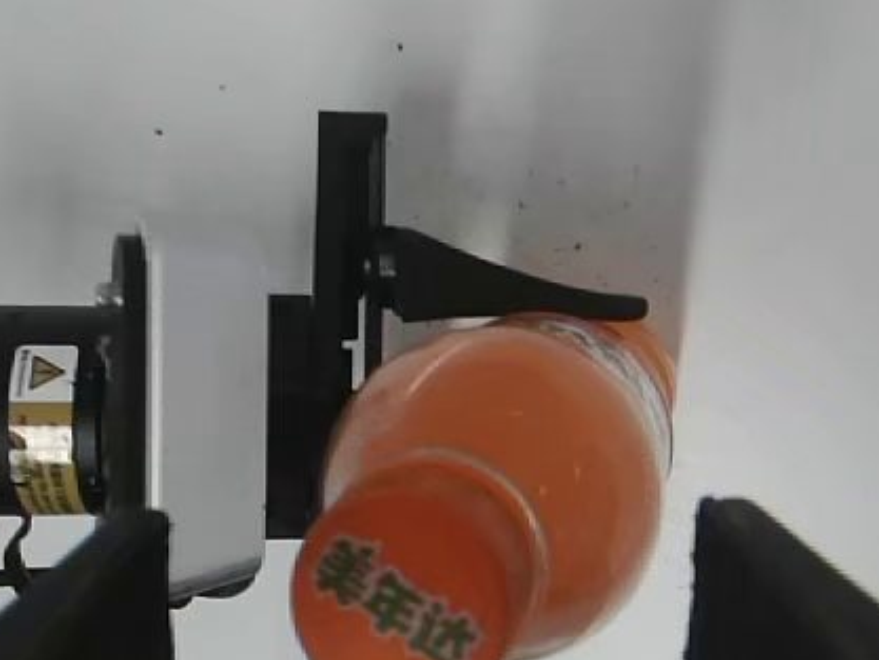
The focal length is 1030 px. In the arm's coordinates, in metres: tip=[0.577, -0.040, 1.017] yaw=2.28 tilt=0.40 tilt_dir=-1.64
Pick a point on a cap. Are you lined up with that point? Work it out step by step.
Cap: pixel (403, 608)
Spot straight below the gripper: (440, 571)
Error right in the image ≈ -0.005 m
Error up in the image ≈ -0.005 m
Image right, in the arm's axes = (cos(yaw), sin(yaw)) = (cos(2.28), sin(2.28)) = (-0.651, 0.759)
Image up, in the arm's axes = (-sin(yaw), cos(yaw)) = (-0.759, -0.651)
Move = error right × image right + error up × image up = -0.005 × (-0.651, 0.759) + (-0.005) × (-0.759, -0.651) = (0.007, -0.001) m
Target = tip + move = (0.577, -0.040) + (0.007, -0.001) = (0.584, -0.041) m
Distance to move = √(0.007² + (-0.001)²) = 0.007 m
Lined up (within 0.02 m)? 0.007 < 0.02, so yes
